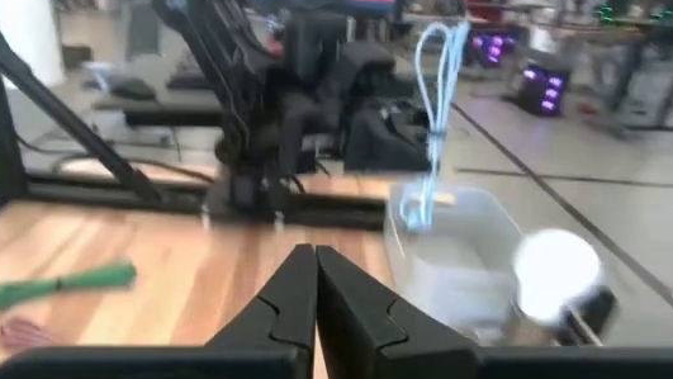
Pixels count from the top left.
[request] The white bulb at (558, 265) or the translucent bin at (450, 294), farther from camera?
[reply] The translucent bin.
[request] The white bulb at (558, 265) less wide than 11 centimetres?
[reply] Yes.
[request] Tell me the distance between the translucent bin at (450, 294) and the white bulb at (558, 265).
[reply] About 11.2 centimetres.
